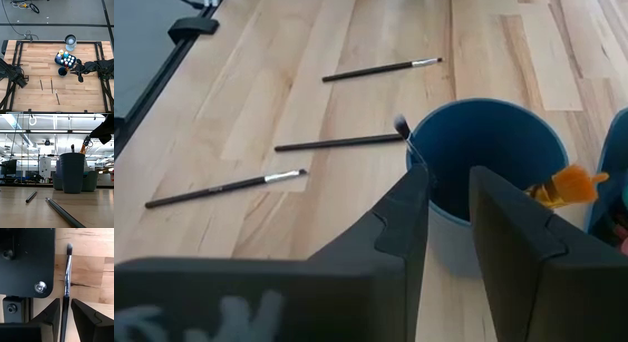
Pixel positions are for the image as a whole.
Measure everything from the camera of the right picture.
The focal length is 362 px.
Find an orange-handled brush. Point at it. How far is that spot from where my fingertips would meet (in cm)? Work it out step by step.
Where the fingertips would meet: pixel (454, 205), depth ≈ 10.9 cm
Orange-handled brush: pixel (569, 182), depth ≈ 14.6 cm
Forward = object depth - fingertip depth = 14.6 - 10.9 = 3.7 cm
Right of the fingertips ≈ 5.0 cm
Down from the fingertips ≈ -0.3 cm
Straight-line distance = √(forward² + right² + down²) = √(3.7² + 5.0² + (-0.3)²) = 6.2 cm
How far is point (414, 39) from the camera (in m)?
0.457
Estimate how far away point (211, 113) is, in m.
0.382
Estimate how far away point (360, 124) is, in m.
0.370
